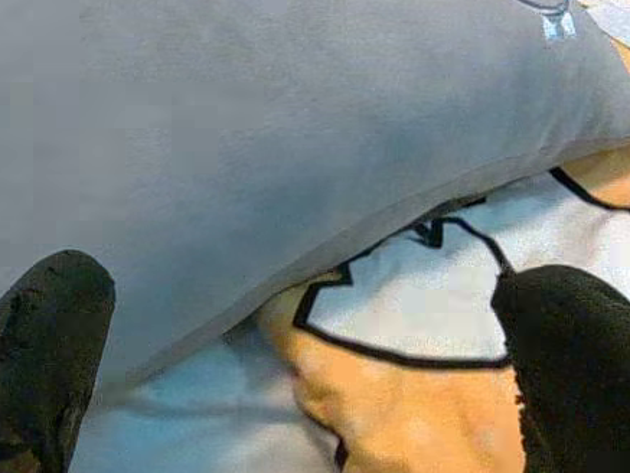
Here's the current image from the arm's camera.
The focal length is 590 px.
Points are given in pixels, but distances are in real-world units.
measured distance the point at <150, 358> to the point at <84, 336>:
0.092 meters
closer: the point at <84, 336> or the point at <49, 180>:
the point at <84, 336>
dist the point at <586, 392> to the point at <49, 180>:
0.127 meters
the point at <143, 46> depth from viewpoint:
0.167 meters
larger camera distance the point at <58, 196> or the point at <586, 392>:
the point at <58, 196>
closest between the point at <150, 358> and the point at <392, 139>:
the point at <150, 358>
